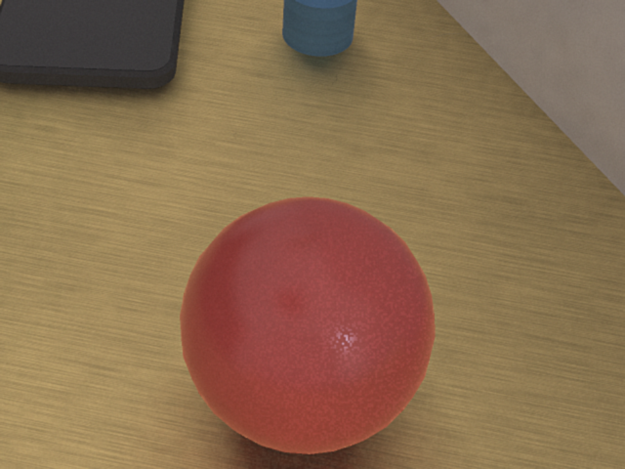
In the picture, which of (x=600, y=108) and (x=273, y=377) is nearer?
(x=273, y=377)

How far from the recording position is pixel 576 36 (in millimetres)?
360

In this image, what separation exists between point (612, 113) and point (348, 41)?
11.0 cm

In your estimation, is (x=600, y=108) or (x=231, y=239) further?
(x=600, y=108)

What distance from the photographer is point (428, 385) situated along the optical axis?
0.301 meters

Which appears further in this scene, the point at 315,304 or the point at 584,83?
the point at 584,83

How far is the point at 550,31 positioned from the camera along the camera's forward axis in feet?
1.224

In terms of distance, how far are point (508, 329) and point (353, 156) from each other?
0.088m

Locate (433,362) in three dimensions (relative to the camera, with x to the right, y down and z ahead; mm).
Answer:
(36, 38, 307)

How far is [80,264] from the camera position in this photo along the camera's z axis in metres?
0.324

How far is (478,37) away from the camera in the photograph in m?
0.417

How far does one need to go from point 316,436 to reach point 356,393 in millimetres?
16

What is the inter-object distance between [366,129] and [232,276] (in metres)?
0.145

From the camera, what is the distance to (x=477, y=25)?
0.415 m

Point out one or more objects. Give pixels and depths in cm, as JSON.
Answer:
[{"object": "ball", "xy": [307, 325], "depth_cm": 23.8}]

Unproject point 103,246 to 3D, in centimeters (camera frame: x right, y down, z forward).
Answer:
(-6.7, 0.4, 33.0)

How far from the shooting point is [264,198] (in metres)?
0.349

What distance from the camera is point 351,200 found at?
0.351m
